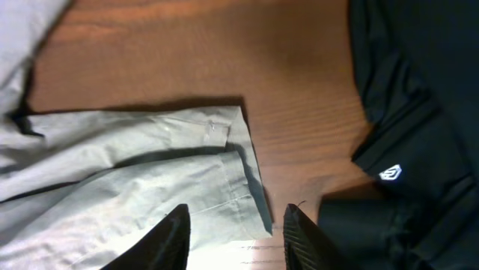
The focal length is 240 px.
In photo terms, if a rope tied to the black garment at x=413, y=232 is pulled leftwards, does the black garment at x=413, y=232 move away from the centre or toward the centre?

toward the centre

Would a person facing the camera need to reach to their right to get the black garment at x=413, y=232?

no

